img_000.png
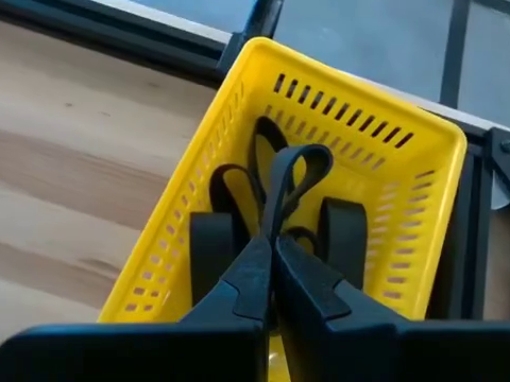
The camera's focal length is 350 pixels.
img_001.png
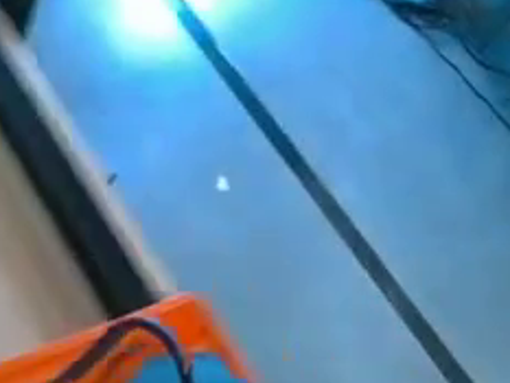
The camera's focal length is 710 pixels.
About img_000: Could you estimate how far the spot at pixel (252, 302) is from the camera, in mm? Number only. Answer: 63
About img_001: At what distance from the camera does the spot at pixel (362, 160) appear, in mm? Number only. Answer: 2152
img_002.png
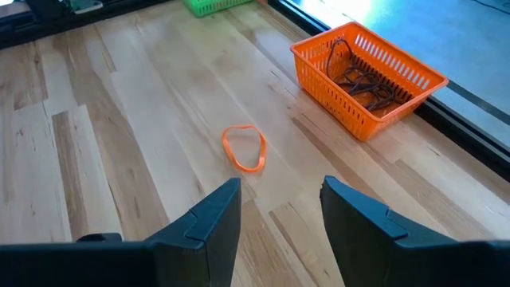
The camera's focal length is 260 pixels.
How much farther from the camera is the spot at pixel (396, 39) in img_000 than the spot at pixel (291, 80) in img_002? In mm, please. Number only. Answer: 859
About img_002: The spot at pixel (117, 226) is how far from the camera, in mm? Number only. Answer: 254
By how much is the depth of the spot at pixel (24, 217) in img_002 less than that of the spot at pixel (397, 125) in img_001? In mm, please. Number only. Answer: 2110
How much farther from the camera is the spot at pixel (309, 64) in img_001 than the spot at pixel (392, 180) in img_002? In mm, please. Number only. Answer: 2075
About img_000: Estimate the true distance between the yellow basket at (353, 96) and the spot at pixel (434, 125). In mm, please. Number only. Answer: 41
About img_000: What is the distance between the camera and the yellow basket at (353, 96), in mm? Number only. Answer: 167
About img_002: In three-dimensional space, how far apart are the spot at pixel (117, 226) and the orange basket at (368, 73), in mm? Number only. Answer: 359
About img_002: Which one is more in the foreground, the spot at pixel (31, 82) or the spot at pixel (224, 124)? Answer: spot at pixel (224, 124)
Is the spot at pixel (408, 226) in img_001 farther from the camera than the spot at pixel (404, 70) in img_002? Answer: Yes
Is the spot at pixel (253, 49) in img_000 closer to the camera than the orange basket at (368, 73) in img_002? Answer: Yes
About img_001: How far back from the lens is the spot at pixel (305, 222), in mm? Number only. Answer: 1850
